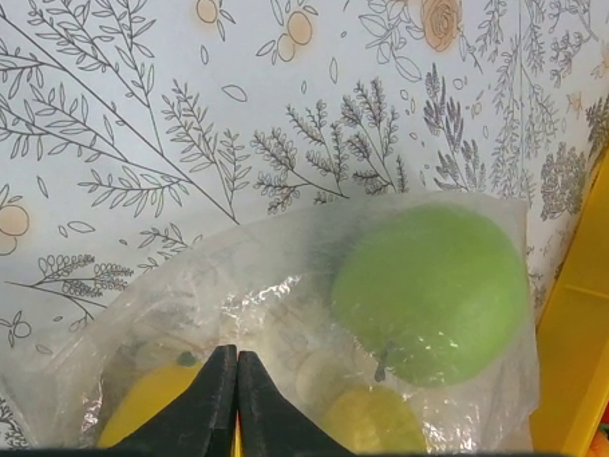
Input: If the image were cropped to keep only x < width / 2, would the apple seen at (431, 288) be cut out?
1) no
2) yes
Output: 2
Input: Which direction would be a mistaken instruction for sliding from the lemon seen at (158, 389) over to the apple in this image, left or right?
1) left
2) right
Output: 1
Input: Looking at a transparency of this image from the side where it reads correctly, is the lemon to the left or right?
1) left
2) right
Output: 1
